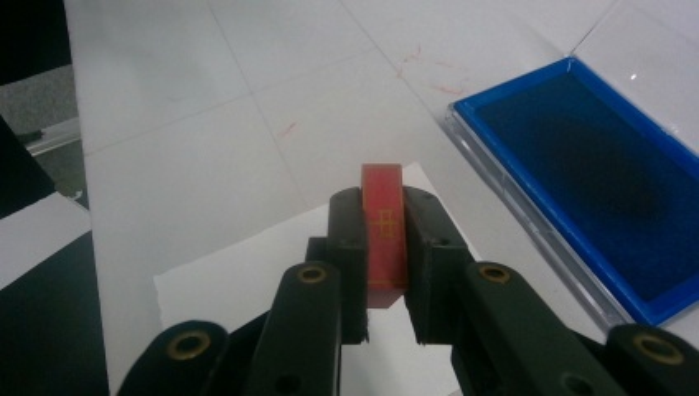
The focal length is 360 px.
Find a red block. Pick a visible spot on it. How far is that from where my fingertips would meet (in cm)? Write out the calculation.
Where the fingertips would meet: at (377, 218), depth ≈ 11.2 cm
Red block: at (381, 175), depth ≈ 10.3 cm
Forward = object depth - fingertip depth = 10.3 - 11.2 = -0.9 cm
Right of the fingertips ≈ 0.1 cm
Down from the fingertips ≈ -1.3 cm
Straight-line distance = sqrt(forward^2 + right^2 + down^2) = sqrt((-0.9)^2 + 0.1^2 + (-1.3)^2) = 1.6 cm
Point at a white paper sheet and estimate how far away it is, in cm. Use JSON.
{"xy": [220, 289], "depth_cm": 16.9}
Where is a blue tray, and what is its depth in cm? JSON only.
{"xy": [605, 174], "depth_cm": 17.1}
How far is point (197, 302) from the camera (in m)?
0.167
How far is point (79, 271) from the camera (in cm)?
21.2
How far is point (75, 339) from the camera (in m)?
0.180
